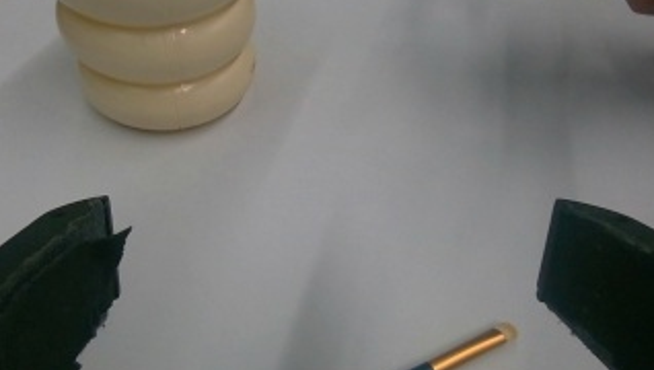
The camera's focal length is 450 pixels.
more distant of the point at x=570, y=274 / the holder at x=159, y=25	the holder at x=159, y=25
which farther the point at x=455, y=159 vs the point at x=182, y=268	the point at x=455, y=159
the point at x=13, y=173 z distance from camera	22 cm
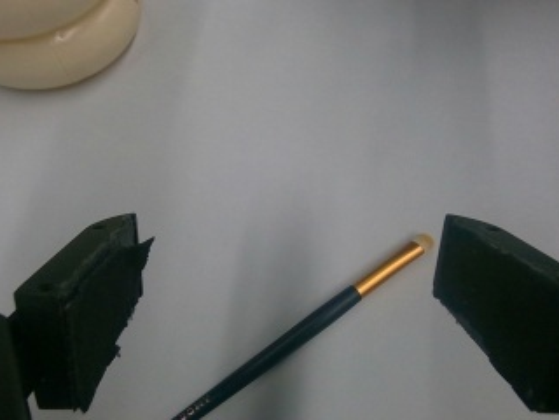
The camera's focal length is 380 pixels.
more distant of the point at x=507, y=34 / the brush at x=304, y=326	the point at x=507, y=34
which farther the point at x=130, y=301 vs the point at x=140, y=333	the point at x=140, y=333
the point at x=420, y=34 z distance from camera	22 cm
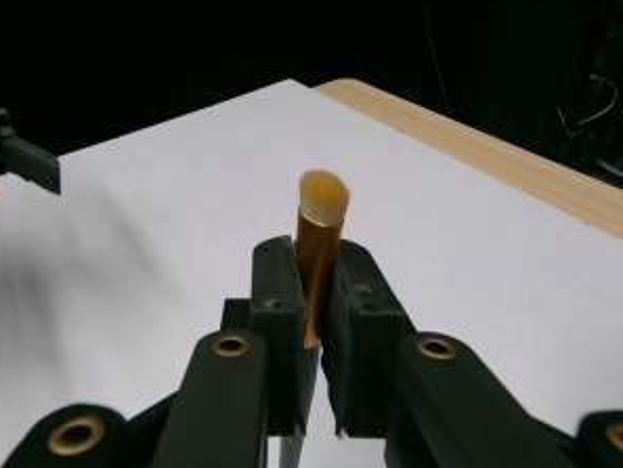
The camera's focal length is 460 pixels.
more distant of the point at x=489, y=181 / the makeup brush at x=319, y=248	the point at x=489, y=181
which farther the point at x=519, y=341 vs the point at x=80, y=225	the point at x=80, y=225
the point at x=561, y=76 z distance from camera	127 cm
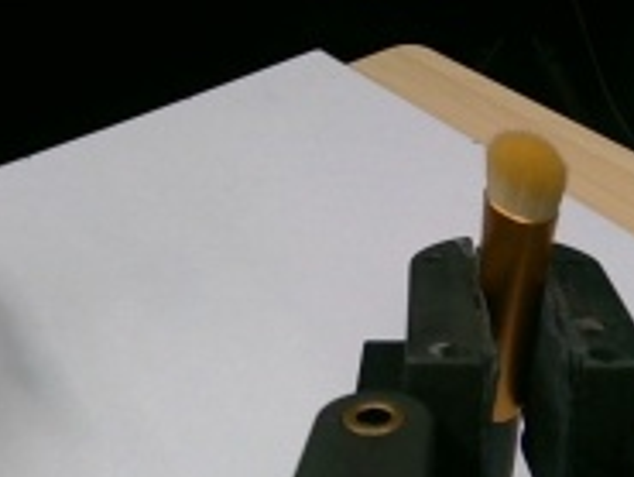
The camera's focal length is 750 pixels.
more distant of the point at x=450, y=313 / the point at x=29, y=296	the point at x=29, y=296
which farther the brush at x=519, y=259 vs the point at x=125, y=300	the point at x=125, y=300
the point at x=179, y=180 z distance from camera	52 cm
